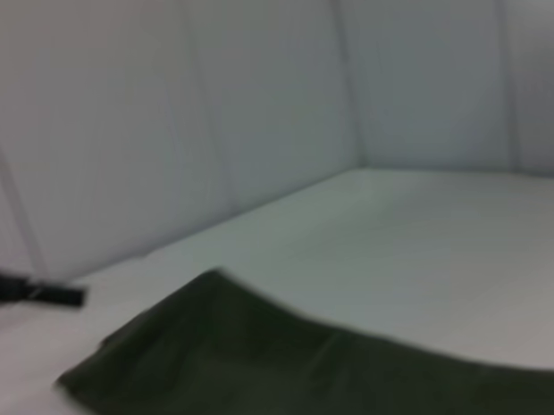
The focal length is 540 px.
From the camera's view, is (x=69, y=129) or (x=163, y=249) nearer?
(x=69, y=129)

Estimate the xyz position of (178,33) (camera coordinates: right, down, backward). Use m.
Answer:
(-0.176, -0.312, -0.975)

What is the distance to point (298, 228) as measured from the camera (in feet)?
3.13

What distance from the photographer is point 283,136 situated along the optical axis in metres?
1.16

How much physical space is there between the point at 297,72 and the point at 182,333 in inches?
28.06

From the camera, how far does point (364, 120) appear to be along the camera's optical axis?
1210 millimetres

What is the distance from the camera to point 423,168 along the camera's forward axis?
3.759ft

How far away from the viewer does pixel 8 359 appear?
0.66 m

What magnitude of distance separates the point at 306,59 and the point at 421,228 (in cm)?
51.2

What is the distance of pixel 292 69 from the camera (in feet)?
3.77

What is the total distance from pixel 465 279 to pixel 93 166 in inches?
23.76

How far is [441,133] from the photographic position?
1083mm

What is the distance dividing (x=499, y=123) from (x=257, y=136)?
46.3cm

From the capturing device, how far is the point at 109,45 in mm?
895

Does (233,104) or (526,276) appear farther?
(233,104)

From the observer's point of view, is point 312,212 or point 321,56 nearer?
point 312,212

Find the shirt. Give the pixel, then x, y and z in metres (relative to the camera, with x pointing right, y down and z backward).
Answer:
(306,376), at (0.027, 0.154, -0.496)

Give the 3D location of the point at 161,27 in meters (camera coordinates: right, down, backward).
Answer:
(-0.201, -0.315, -0.951)
